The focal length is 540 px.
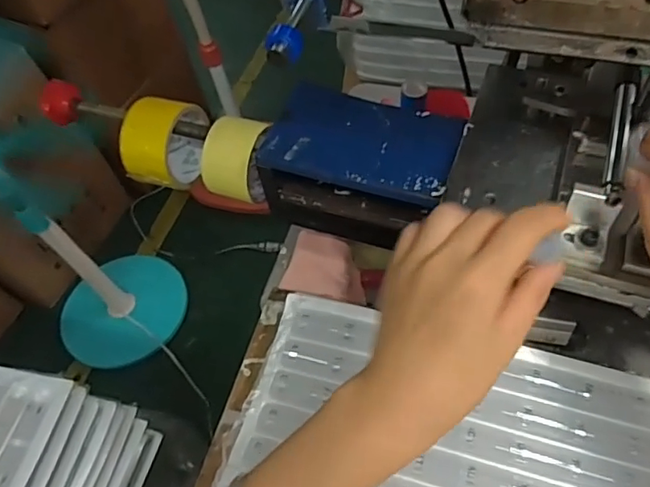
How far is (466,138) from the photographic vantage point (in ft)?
1.398

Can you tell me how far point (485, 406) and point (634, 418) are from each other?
107 mm

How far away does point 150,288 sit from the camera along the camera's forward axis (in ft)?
4.211

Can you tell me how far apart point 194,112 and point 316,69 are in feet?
2.394

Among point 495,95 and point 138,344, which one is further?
point 138,344

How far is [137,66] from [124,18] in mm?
103

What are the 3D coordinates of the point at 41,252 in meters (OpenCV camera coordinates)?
(-0.631, 0.020, 1.263)

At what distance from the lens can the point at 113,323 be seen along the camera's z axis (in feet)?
4.043

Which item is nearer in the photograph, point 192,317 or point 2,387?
point 2,387

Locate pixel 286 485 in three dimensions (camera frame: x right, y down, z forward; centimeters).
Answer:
(-1.7, 11.4, 25.7)

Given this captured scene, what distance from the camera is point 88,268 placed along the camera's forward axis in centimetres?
117.4

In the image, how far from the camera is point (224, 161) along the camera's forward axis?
0.532 m

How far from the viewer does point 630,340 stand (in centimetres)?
42.2

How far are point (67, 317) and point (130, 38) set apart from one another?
25.12 inches

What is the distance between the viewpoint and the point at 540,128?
425 mm

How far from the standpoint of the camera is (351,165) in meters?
0.447

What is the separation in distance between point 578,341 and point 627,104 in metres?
0.188

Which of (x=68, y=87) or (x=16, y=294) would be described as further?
(x=16, y=294)

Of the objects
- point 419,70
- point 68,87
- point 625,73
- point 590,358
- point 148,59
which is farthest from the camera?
point 148,59

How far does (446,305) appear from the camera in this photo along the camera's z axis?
9.19 inches

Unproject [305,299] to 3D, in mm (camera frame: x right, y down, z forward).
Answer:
(-16, 47, 456)

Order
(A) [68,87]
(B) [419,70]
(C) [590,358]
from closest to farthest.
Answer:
1. (C) [590,358]
2. (A) [68,87]
3. (B) [419,70]

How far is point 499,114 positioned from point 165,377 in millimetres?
970
